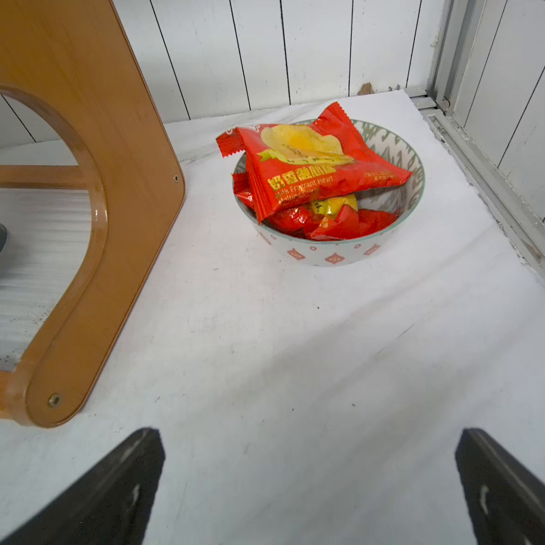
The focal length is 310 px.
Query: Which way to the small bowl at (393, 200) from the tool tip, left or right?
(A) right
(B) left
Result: (A)
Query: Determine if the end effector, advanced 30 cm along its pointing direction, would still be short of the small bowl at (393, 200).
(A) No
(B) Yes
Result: (A)
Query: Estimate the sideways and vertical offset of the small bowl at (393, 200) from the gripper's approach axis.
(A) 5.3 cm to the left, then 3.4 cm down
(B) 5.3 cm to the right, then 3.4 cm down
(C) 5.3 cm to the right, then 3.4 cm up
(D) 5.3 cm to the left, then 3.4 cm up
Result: (C)
